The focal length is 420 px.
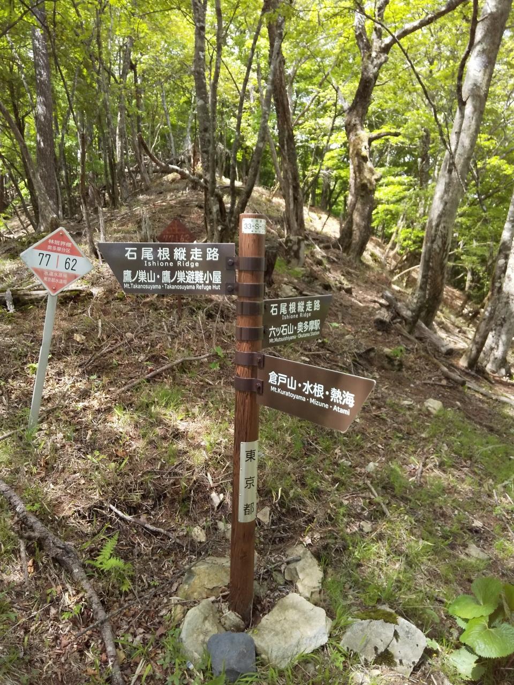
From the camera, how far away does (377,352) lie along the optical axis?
6980mm

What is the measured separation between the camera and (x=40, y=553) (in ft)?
9.42

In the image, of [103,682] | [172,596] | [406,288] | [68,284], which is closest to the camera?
[103,682]

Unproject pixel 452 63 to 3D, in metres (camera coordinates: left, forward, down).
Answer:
(-5.29, 11.31, -7.55)

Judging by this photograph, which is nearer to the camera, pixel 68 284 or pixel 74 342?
pixel 68 284

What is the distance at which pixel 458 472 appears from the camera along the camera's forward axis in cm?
468

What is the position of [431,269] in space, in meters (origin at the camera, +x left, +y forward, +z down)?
(-3.37, 8.09, -1.40)

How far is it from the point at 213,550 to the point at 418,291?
652 centimetres

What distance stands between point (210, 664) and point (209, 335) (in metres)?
3.52

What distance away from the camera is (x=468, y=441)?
5336mm

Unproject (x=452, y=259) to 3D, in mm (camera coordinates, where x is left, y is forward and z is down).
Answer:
(-9174, 19609, -3878)

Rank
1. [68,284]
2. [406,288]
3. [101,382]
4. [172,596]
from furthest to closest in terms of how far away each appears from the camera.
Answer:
[406,288] → [101,382] → [68,284] → [172,596]

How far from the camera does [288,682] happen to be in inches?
93.7

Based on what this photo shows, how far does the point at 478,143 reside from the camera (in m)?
12.2

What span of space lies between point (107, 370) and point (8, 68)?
10140 millimetres

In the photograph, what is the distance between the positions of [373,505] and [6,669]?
289 centimetres

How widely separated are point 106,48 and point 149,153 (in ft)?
25.7

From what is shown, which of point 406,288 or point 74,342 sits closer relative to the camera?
point 74,342

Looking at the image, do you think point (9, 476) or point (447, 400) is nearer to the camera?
point (9, 476)

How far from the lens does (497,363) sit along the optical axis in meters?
9.37

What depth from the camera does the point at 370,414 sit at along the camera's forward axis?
5383mm

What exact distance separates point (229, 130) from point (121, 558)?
20767 mm

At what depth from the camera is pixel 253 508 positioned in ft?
8.41
